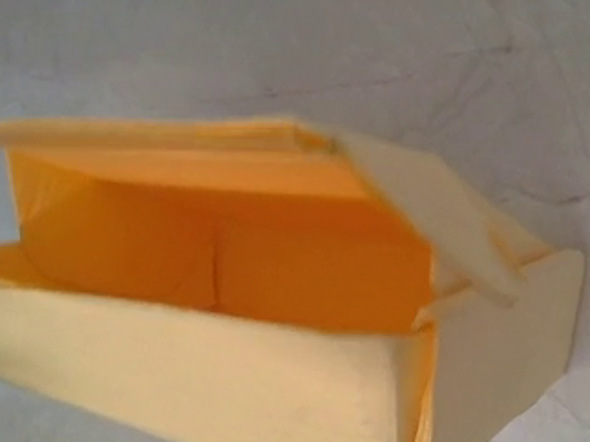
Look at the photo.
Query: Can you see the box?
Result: Yes.
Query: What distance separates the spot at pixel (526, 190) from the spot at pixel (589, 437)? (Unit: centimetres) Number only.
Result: 8.0
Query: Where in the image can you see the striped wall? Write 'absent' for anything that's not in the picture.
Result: absent
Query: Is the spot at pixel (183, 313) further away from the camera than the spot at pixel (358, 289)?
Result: No.
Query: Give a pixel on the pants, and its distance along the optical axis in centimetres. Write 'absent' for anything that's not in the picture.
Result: absent
